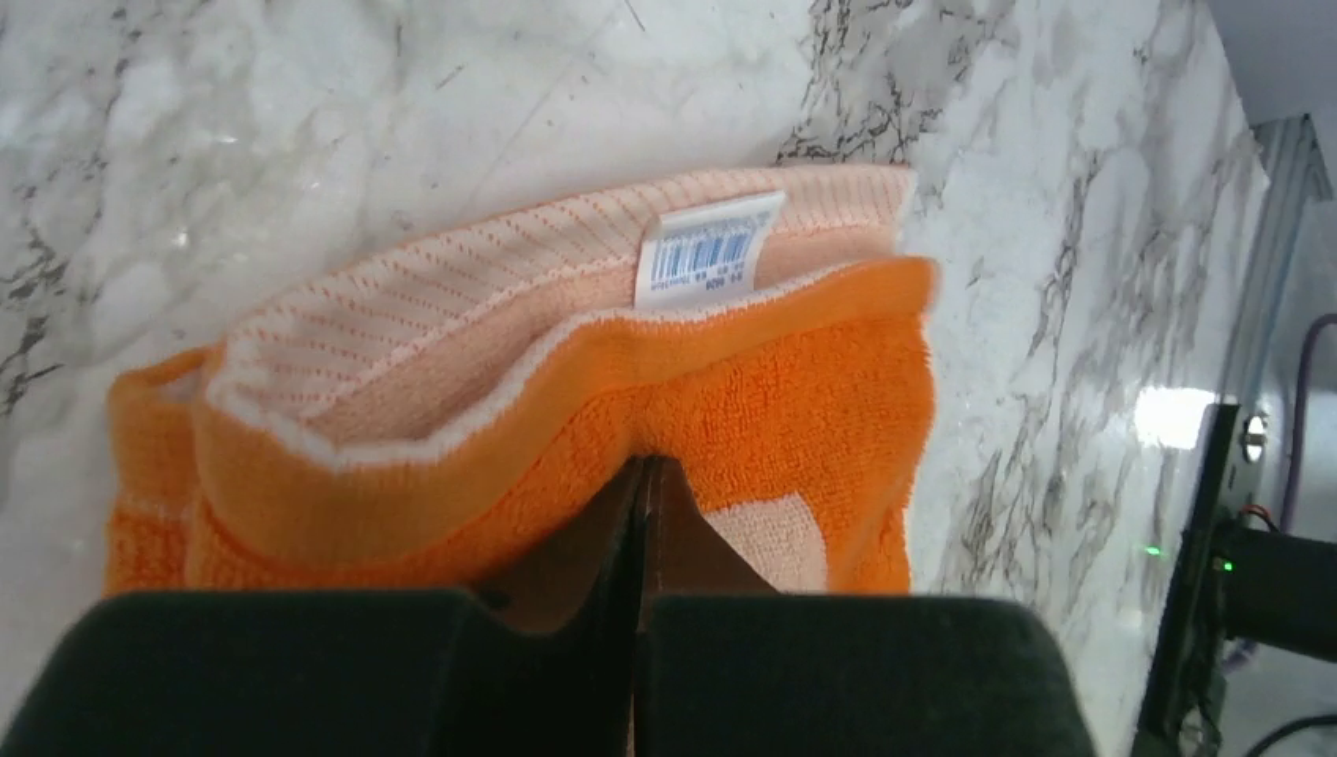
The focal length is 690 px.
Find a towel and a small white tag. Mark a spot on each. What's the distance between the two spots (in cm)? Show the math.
Towel: at (503, 406), depth ≈ 11.0 cm
Small white tag: at (703, 243), depth ≈ 14.1 cm
Offset in the image plane ≈ 4.7 cm
Depth offset = 14.1 − 11.0 = 3.1 cm
Total distance = √(offset in the image plane² + depth offset²) = √(4.7² + 3.1²) = 5.6 cm
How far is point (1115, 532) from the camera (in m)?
0.323
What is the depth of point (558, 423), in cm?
12.0
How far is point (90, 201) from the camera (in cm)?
9.7
